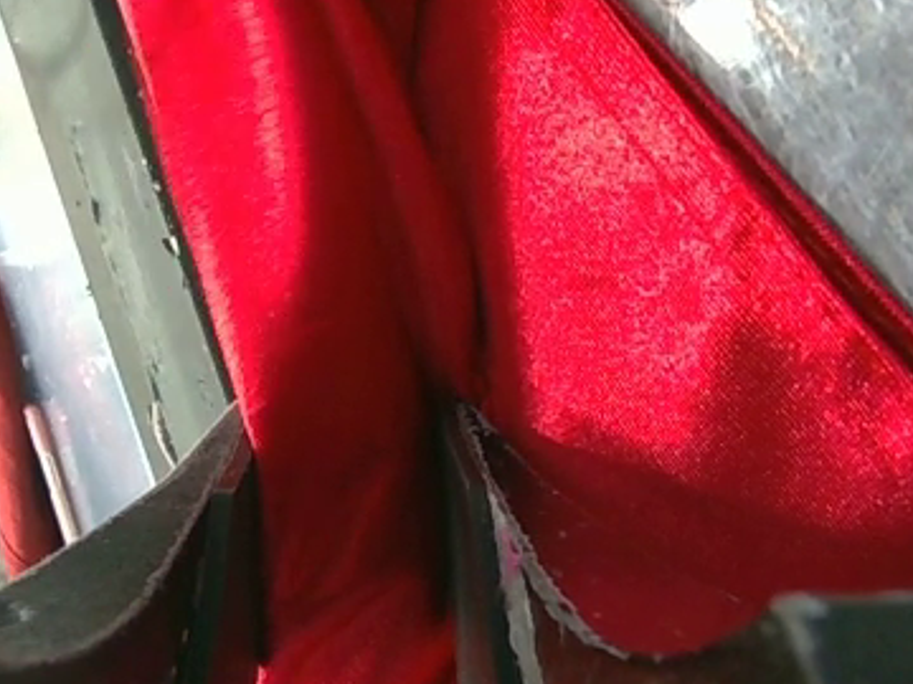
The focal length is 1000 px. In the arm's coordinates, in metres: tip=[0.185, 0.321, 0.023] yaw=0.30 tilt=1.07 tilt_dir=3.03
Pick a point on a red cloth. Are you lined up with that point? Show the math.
Red cloth: at (452, 183)
Going straight down, the gripper lands at: (446, 394)
Gap right in the image ≈ 0.005 m
Gap up in the image ≈ 0.039 m
Image right, in the arm's axes = (cos(yaw), sin(yaw)) = (cos(0.30), sin(0.30)) = (0.955, 0.296)
Image up, in the arm's axes = (-sin(yaw), cos(yaw)) = (-0.296, 0.955)
Move = gap right × image right + gap up × image up = 0.005 × (0.955, 0.296) + 0.039 × (-0.296, 0.955) = (-0.007, 0.039) m
New position = tip + move = (0.185, 0.321) + (-0.007, 0.039) = (0.178, 0.360) m
Distance to move = √((-0.007)² + 0.039²) = 0.040 m
Lined up (within 0.02 m)? 0.040 ≥ 0.02, so no
